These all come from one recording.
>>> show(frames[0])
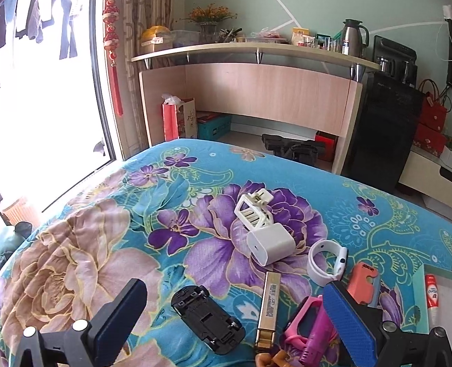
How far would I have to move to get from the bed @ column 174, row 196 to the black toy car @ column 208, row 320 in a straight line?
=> roughly 21.1 cm
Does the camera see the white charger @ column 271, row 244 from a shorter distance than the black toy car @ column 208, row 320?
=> no
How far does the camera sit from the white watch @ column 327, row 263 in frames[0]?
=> roughly 22.1 cm
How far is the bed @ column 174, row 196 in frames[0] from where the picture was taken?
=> roughly 32.6 cm
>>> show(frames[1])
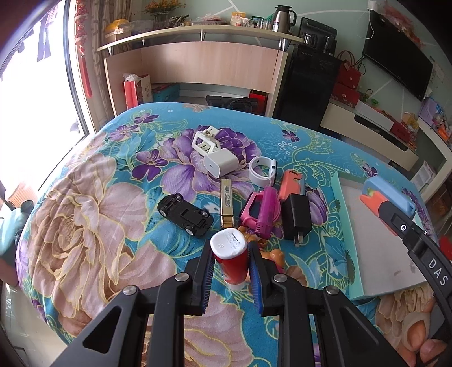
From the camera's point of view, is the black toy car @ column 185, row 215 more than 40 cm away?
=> no
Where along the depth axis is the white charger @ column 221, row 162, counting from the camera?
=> roughly 26.6 cm
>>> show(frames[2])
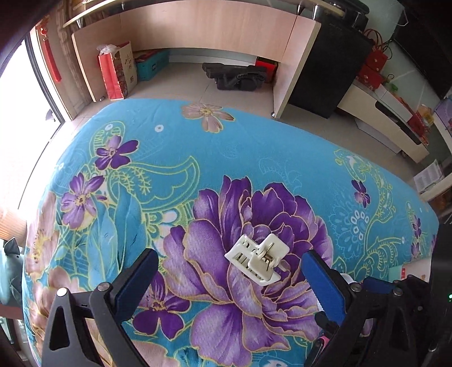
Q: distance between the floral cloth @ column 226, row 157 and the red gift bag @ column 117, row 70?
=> roughly 105.9 cm
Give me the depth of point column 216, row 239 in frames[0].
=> roughly 25.5 cm
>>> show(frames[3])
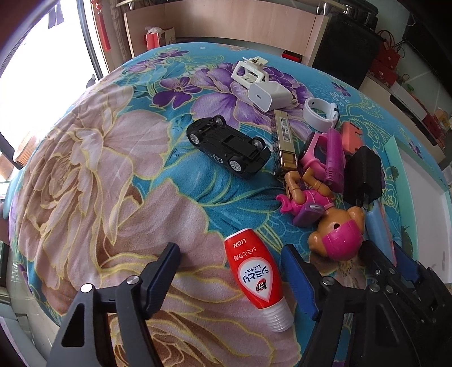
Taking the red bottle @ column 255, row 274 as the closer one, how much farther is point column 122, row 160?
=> roughly 4.7 cm
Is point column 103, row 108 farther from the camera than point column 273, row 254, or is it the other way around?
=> point column 103, row 108
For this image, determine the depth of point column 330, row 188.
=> roughly 13.0 cm
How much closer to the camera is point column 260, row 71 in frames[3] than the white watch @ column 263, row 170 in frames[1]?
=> 11.2 cm
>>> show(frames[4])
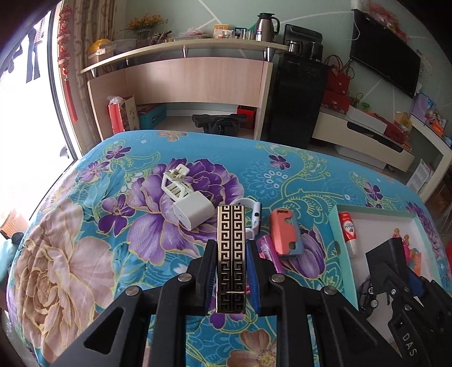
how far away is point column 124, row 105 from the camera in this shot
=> roughly 95.5 cm
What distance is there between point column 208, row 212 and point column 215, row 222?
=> roughly 1.8 cm
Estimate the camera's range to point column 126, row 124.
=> roughly 105.3 cm
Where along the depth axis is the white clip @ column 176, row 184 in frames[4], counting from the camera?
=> roughly 24.1 cm
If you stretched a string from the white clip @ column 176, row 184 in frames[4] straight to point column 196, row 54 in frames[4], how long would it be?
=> roughly 147.8 cm
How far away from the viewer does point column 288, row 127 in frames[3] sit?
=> roughly 15.4 cm
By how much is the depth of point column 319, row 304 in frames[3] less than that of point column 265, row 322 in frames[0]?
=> 8.9 cm
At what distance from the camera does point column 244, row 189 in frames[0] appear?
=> roughly 34.4 cm
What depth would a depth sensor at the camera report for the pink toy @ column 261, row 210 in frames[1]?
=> roughly 21.6 cm
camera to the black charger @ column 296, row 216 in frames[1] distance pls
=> roughly 20.2 cm
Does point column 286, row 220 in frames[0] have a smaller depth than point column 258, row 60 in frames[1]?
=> yes
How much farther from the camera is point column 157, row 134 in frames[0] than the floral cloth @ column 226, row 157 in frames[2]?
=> 122.3 cm
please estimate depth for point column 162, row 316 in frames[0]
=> roughly 16.8 cm
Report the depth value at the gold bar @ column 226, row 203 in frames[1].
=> roughly 22.3 cm
